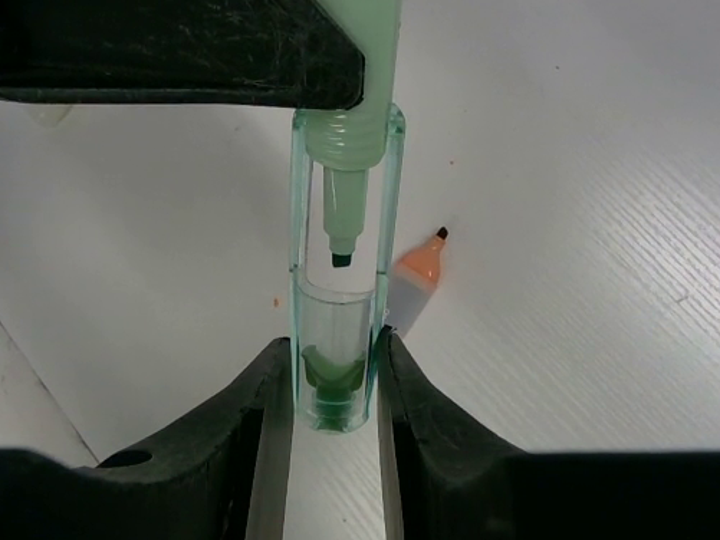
Which has the larger distance to the camera, the highlighter at (x=354, y=10) or the orange-tipped grey marker at (x=417, y=277)?
Answer:
the orange-tipped grey marker
Work out how far the highlighter at (x=354, y=10) is from the orange-tipped grey marker at (x=417, y=277). (in centimetres)
Answer:
~16.7 centimetres
Which is at less depth: the point at (x=62, y=141) or the point at (x=464, y=220)?
Answer:
the point at (x=464, y=220)
How far apart, point to point, are the point at (x=62, y=141) and the point at (x=719, y=260)? (in centimetres)
Answer:
~35.8 centimetres
At what distance from the camera does the point at (x=464, y=190) appear? (in centimetres)
Answer:
~28.0 centimetres
Checking: how far is the point at (x=464, y=220) from the point at (x=325, y=506)? (in centimetres)
Answer:
~16.0 centimetres
Distance, the point at (x=592, y=85) to the point at (x=640, y=144)? (in centimetres)
Answer:
~3.6 centimetres
